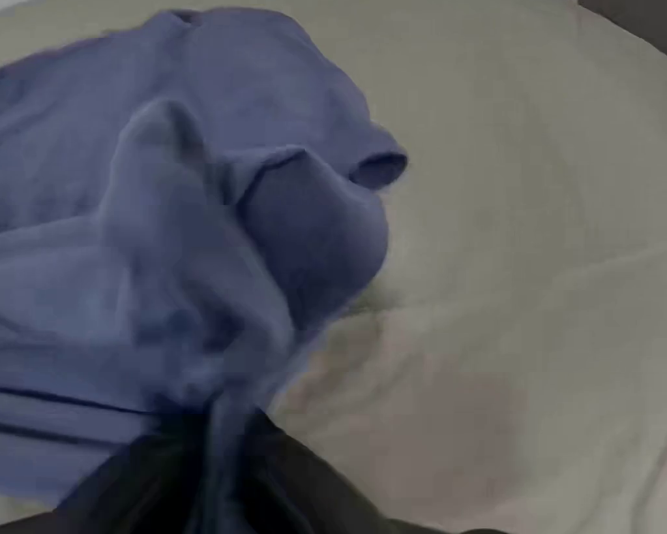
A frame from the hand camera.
the depth at the spot at x=465, y=98 (centimeters)? -> 23.3 centimeters
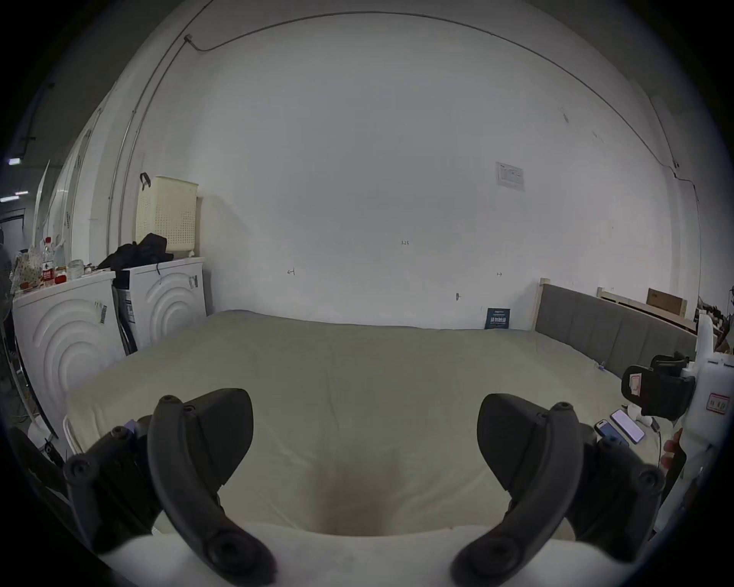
the depth at the spot at x=381, y=226 (centimeters)? -> 112.8 centimeters
